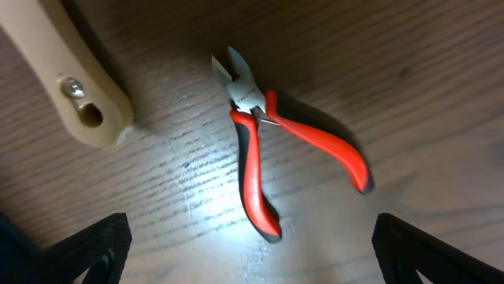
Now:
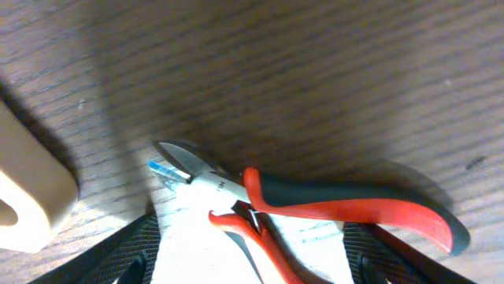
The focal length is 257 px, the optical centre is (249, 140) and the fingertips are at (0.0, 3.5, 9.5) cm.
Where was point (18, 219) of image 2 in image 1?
[103, 119]
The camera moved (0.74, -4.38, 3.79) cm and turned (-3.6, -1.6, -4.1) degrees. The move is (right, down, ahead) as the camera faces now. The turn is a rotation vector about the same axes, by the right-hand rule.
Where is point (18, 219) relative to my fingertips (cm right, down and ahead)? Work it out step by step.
In image 1: (103, 119)
Lens distortion: small
Without the rotation = (103, 119) rotated by (3.6, 1.6, 4.1) degrees = (114, 93)
Shift in y = 93 − 219 = -126 px
Pixels from centre = 93 − 140 = -47 px
Depth = (focal length × move down − pixels from centre × move ahead) / shift = (257 × (-4.38) − (-47) × 3.79) / (-126) = (-1125.66 − (-178.13)) / (-126) = -947.53 / (-126) = 7.5 cm
Right of the camera = (x − centre x) × depth / focal length = (18 − 249) × 7.5 / 257 = -6.7 cm
Down from the camera = (y − centre y) × depth / focal length = (219 − 140) × 7.5 / 257 = 2.3 cm
Offset = (right, down, depth) − fingertips = (-6.7, 2.3, 7.5) − (0.0, 3.5, 9.5) = (-6.7, -1.2, -2.0) cm
Would the fingertips close on that exact spot? no
